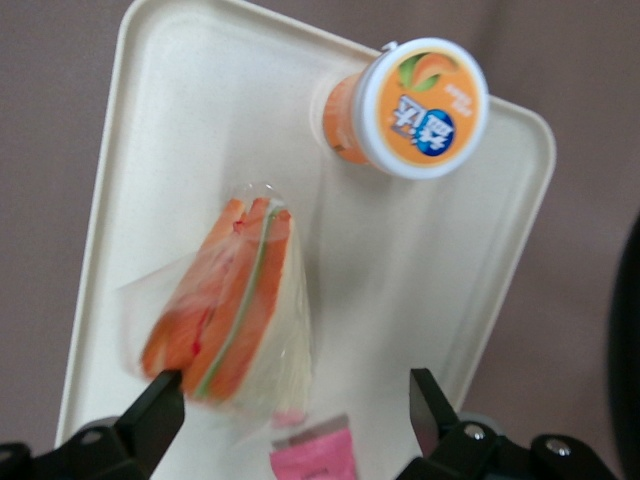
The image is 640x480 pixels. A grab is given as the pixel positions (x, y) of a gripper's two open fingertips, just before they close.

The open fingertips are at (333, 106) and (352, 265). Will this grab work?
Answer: No

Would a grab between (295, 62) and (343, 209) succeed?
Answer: No

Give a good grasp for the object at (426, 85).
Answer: [[388, 26], [402, 196]]

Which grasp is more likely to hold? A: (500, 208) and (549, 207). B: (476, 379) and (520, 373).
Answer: A

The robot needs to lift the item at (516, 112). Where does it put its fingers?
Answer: [[495, 207], [549, 215]]

